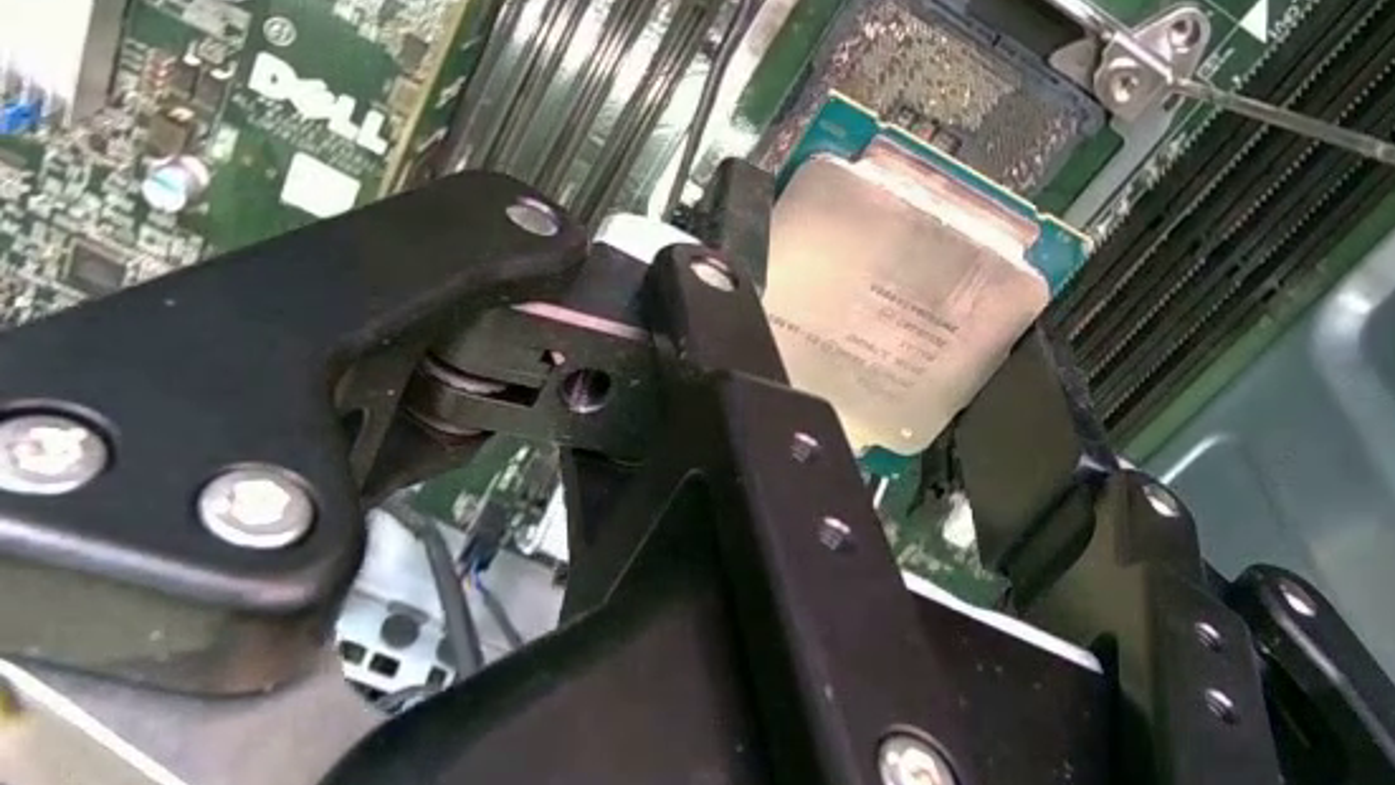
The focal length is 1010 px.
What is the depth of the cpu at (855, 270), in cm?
15.6
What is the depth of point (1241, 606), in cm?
11.3
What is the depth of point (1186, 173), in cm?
19.1
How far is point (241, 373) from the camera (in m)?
0.069
